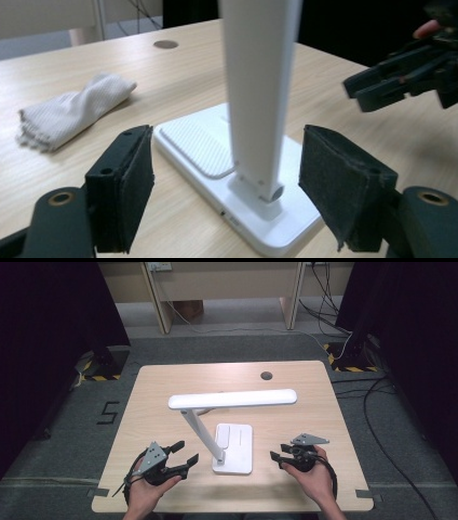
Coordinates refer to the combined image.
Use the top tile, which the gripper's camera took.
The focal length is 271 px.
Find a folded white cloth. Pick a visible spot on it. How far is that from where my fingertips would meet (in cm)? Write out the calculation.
Where the fingertips would meet: pixel (228, 142), depth ≈ 11.4 cm
Folded white cloth: pixel (75, 107), depth ≈ 30.1 cm
Ahead = object depth - fingertip depth = 30.1 - 11.4 = 18.7 cm
Right of the fingertips ≈ -15.5 cm
Down from the fingertips ≈ -2.7 cm
Distance = √(ahead² + right² + down²) = √(18.7² + (-15.5)² + (-2.7)²) = 24.4 cm
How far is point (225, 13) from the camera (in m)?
0.128
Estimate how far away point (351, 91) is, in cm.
31.1
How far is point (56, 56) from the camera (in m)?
0.460
